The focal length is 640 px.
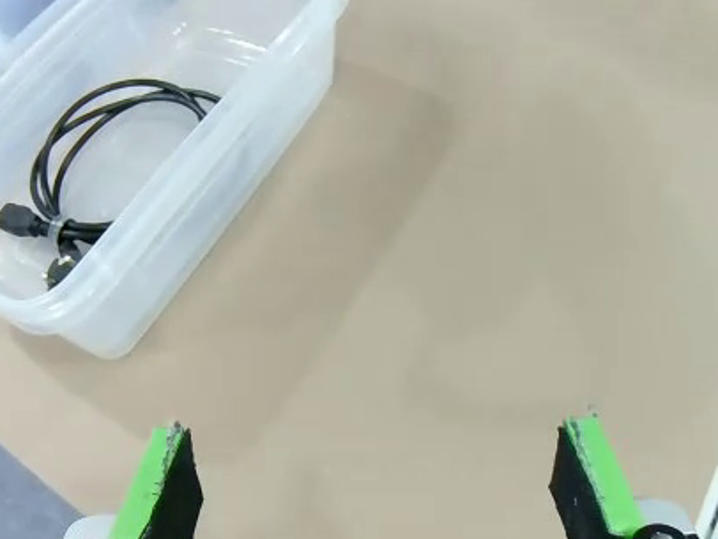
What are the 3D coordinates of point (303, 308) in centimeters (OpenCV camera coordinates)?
(-3.7, 2.6, 42.5)

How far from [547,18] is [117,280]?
452mm

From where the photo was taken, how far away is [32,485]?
1.264 meters

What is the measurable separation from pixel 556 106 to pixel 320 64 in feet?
0.637

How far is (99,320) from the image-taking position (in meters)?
0.349

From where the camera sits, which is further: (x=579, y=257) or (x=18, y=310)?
(x=579, y=257)

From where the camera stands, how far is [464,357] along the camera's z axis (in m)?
0.402

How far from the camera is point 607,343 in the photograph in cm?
40.1

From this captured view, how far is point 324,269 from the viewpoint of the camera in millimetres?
438

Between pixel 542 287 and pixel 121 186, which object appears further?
pixel 121 186

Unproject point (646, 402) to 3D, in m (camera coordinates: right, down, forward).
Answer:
(0.185, 0.083, 0.379)

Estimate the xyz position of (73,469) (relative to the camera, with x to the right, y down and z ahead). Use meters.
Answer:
(-0.189, 0.128, 0.378)

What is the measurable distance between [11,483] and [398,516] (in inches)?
50.22

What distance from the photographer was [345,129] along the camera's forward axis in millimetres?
500

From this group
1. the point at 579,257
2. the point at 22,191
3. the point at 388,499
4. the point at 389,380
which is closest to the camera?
the point at 388,499

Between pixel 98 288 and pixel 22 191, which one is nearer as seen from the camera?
pixel 98 288

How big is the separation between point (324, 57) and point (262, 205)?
121 mm

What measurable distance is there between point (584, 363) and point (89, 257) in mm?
306

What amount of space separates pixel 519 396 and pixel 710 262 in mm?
185

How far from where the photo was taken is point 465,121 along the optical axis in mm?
498

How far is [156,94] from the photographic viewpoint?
1.622 feet

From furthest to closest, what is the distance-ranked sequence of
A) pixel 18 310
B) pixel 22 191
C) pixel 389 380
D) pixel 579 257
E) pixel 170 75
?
pixel 170 75 → pixel 22 191 → pixel 579 257 → pixel 389 380 → pixel 18 310

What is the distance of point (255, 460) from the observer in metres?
0.377
